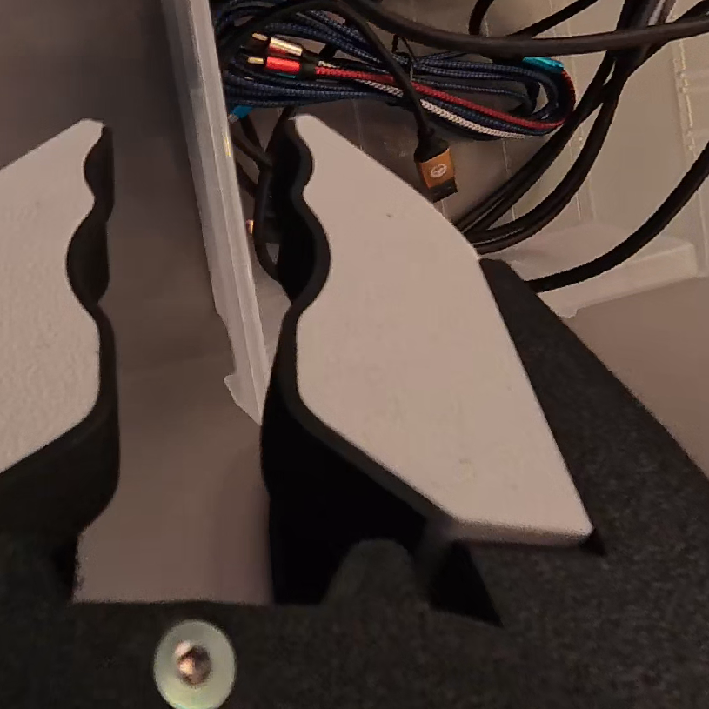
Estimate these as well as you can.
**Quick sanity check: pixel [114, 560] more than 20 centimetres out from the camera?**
Yes

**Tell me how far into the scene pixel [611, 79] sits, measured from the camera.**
29.8 centimetres

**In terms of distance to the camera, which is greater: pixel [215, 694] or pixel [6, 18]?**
Pixel [6, 18]

